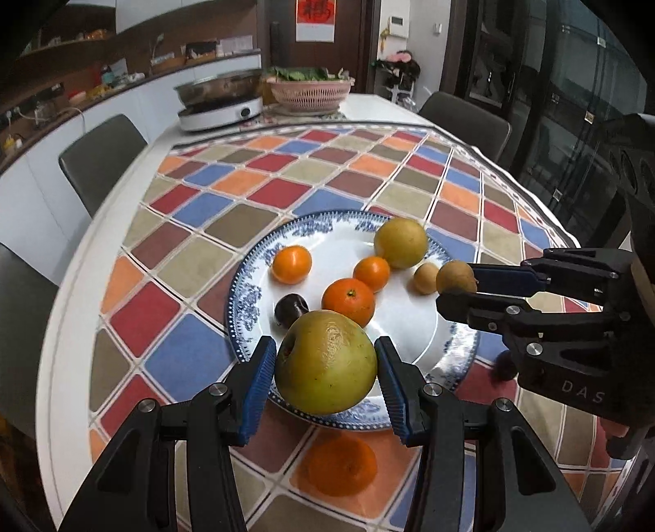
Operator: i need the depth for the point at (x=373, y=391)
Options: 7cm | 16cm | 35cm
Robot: 16cm
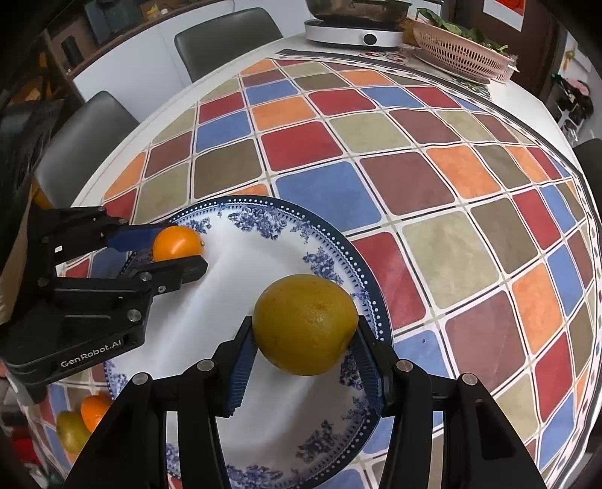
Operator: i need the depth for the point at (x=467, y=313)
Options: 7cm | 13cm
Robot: 13cm
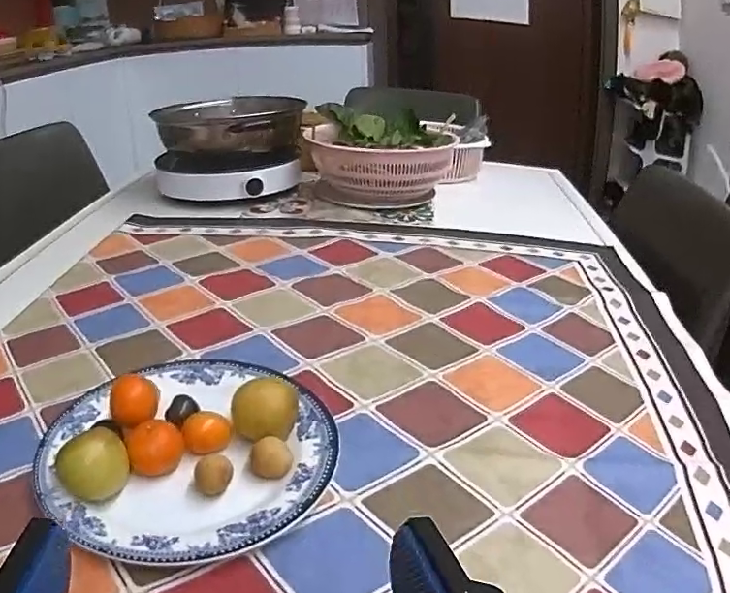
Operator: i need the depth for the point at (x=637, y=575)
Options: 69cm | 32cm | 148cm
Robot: 32cm
